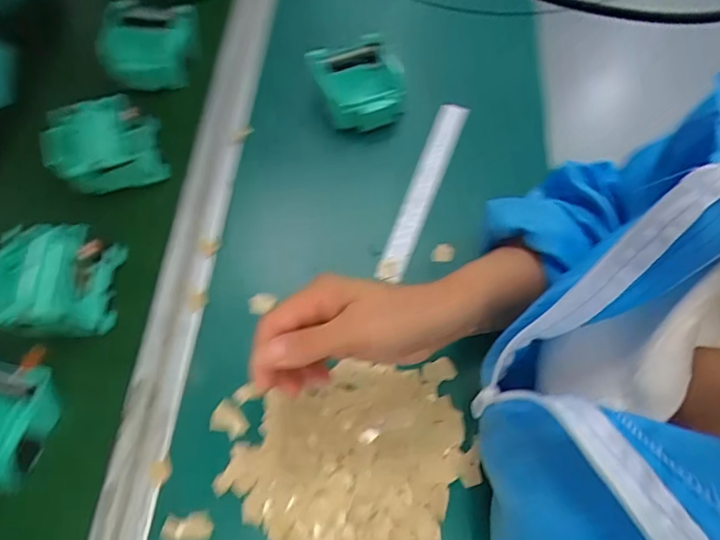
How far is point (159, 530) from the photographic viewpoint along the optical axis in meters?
0.338

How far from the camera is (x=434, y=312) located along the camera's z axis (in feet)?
1.032

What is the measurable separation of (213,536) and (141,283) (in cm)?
20.6

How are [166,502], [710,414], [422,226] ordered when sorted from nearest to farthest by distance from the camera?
[710,414], [166,502], [422,226]

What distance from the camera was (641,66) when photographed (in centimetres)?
53.4

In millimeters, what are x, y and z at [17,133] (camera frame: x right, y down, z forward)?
(-313, -125, 465)

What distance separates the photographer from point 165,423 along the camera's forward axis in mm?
366

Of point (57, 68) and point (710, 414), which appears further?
point (57, 68)

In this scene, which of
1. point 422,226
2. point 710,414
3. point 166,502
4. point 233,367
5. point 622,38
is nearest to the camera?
point 710,414

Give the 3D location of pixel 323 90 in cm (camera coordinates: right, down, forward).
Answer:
(-3.4, -16.9, 47.9)

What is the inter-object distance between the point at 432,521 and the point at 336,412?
3.88 inches

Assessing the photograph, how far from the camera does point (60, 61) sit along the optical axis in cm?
54.6

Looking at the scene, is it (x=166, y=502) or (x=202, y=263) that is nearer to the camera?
(x=166, y=502)

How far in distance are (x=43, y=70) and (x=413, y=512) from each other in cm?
59.0

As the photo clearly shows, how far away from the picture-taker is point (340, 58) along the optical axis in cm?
48.9

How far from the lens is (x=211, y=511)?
34.5cm

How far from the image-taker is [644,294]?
0.232 m

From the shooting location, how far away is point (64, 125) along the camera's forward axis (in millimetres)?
438

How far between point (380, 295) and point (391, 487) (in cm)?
14.2

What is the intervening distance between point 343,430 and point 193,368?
0.125m

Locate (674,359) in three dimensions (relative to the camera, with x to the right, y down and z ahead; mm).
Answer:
(138, 39, 223)

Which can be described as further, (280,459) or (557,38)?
(557,38)

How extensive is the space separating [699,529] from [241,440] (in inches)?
11.13
